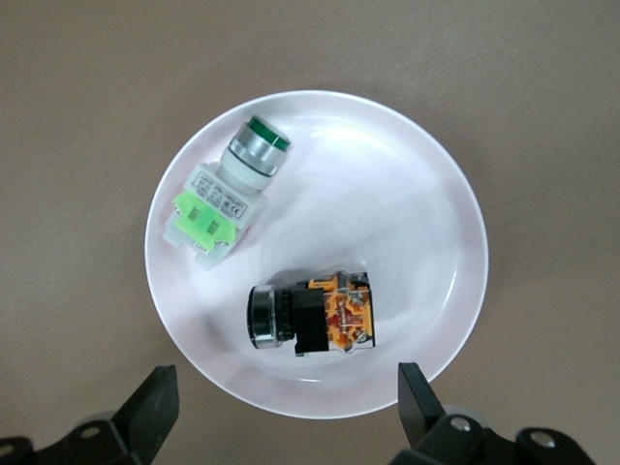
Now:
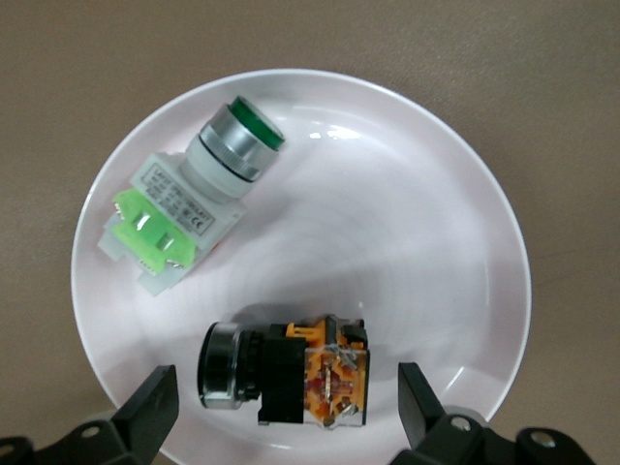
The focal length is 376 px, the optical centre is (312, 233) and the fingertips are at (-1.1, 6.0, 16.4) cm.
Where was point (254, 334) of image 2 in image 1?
[284, 291]
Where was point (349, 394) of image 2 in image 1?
[360, 324]
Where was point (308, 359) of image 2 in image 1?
[326, 300]
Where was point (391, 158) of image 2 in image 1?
[371, 146]
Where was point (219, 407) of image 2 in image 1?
[266, 347]
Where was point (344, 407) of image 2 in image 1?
[358, 335]
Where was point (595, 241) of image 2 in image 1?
[536, 190]
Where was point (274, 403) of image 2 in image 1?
[306, 338]
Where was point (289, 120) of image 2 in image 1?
[292, 128]
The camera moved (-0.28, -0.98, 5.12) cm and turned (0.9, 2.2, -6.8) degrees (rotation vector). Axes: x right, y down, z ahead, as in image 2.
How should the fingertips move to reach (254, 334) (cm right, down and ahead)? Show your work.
Same point in image 1: (284, 291)
Lens distortion: small
Without the rotation = (284, 291) rotated by (-0.9, -2.2, 6.8) degrees = (262, 293)
Shift in y = 293 - 334 = -41 px
Pixels from centre = 293 - 233 = 60 px
Depth = (focal length × move down - pixels from centre × move ahead) / shift = (376 × (-0.98) - 60 × 5.12) / (-41) = (-368.48 - 307.2) / (-41) = -675.68 / (-41) = 16.5 cm
Right of the camera = (x - centre x) × depth / focal length = (254 - 312) × 16.5 / 376 = -2.5 cm
Down from the camera = (y - centre y) × depth / focal length = (334 - 233) × 16.5 / 376 = 4.4 cm
Offset = (right, down, depth) - fingertips = (-2.5, 4.4, 16.5) - (-1.1, 6.0, 16.4) = (-1.4, -1.6, 0.1) cm
If I closed now, would that point be between the fingertips? maybe
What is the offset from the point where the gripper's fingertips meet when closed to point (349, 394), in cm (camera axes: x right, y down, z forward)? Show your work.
Same point in image 1: (360, 324)
Lens distortion: small
Without the rotation = (360, 324) rotated by (-0.9, -2.2, 6.8) degrees = (334, 334)
Shift in y = 334 - 394 = -60 px
Pixels from centre = 334 - 233 = 101 px
Depth = (focal length × move down - pixels from centre × move ahead) / shift = (376 × (-0.98) - 101 × 5.12) / (-60) = (-368.48 - 517.12) / (-60) = -885.6 / (-60) = 14.8 cm
Right of the camera = (x - centre x) × depth / focal length = (349 - 312) × 14.8 / 376 = 1.5 cm
Down from the camera = (y - centre y) × depth / focal length = (394 - 233) × 14.8 / 376 = 6.3 cm
Offset = (right, down, depth) - fingertips = (1.5, 6.3, 14.8) - (-1.1, 6.0, 16.4) = (2.6, 0.3, -1.6) cm
If I closed now, would that point be between the fingertips? maybe
